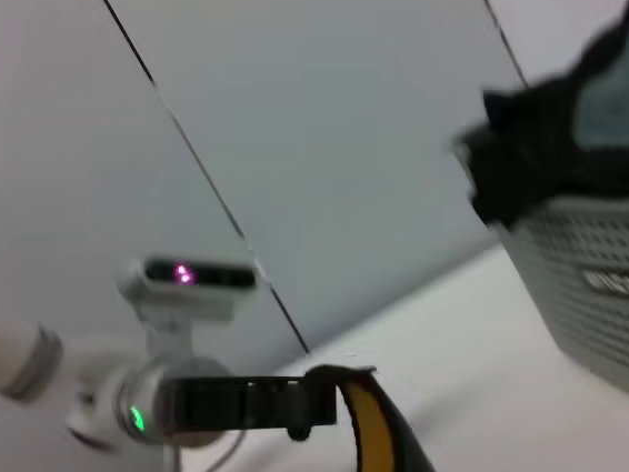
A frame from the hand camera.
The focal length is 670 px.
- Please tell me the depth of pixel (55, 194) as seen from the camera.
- roughly 75.4 cm
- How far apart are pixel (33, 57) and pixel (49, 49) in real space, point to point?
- roughly 1.8 cm
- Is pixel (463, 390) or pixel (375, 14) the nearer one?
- pixel (463, 390)
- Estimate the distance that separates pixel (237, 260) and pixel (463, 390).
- roughly 34.9 cm
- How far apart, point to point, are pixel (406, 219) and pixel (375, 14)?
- roughly 25.1 cm
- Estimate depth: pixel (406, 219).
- roughly 85.1 cm
